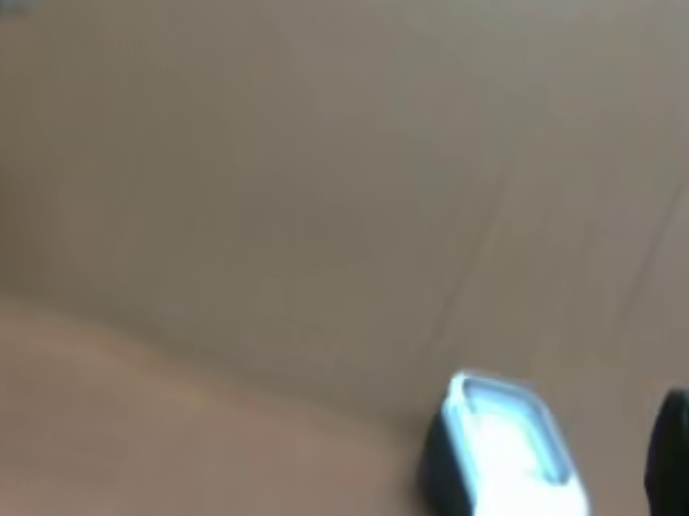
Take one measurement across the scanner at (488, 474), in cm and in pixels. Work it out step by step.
Real span ≈ 11.6 cm
Opposite edges: (417, 474), (577, 474)
Span in pixels = 577 - 417 = 160 px
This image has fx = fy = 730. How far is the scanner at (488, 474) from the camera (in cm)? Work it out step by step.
Depth = focal length * real span / span in pixels = 730 * 11.6 / 160 = 52.9 cm
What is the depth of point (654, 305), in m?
0.62
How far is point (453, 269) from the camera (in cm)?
62.9
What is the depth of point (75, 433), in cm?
49.9
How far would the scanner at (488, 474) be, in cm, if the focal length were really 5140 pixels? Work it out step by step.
Depth = focal length * real span / span in pixels = 5140 * 11.6 / 160 = 372.6 cm
